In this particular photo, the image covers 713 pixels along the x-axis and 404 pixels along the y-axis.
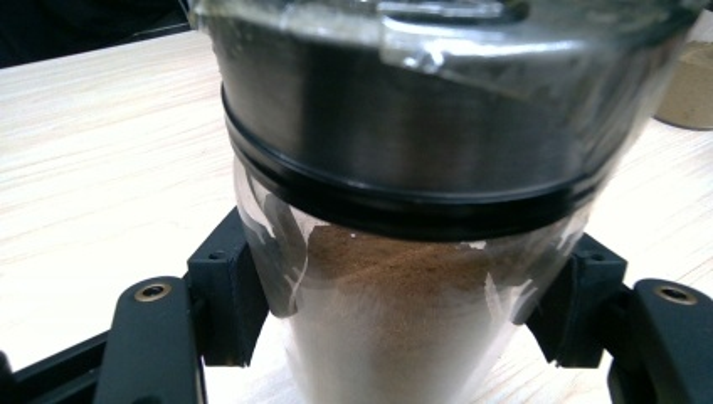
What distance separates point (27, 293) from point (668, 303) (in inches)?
10.74

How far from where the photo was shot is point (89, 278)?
20.4 centimetres

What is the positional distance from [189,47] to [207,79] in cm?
9.7

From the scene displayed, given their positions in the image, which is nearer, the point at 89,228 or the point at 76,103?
the point at 89,228

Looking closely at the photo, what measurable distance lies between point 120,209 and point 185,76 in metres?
0.199

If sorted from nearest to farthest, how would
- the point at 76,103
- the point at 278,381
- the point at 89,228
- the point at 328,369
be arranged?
1. the point at 328,369
2. the point at 278,381
3. the point at 89,228
4. the point at 76,103

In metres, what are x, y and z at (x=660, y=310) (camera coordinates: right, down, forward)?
(0.051, 0.018, 0.061)

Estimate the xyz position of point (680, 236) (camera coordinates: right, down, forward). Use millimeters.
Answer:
(192, 20, 215)

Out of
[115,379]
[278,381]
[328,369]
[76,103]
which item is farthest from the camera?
[76,103]

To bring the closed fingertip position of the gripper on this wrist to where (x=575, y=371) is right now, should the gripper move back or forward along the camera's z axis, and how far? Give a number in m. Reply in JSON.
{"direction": "forward", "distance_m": 0.048}

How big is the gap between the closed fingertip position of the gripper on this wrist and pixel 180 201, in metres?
0.185

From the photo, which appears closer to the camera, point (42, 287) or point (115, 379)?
point (115, 379)

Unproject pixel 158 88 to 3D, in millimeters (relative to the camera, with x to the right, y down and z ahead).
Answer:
(-199, -115, 365)

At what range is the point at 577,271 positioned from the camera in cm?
7.3

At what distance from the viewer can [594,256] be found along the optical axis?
74 mm

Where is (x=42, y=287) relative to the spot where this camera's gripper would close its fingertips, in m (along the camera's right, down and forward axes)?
(-0.184, 0.040, 0.088)

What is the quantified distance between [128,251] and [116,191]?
0.206 feet

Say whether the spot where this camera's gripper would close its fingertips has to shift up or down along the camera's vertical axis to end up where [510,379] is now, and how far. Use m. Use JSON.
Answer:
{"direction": "down", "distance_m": 0.071}

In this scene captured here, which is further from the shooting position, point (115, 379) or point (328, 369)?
point (328, 369)

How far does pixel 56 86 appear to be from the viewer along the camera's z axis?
372 millimetres

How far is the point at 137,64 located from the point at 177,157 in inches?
7.90

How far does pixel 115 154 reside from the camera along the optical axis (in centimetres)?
28.8

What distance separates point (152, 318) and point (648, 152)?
33.7 centimetres

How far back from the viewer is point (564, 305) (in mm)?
75

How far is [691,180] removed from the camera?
24.9 cm

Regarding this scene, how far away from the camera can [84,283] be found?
202 millimetres

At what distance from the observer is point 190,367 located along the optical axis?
52 mm
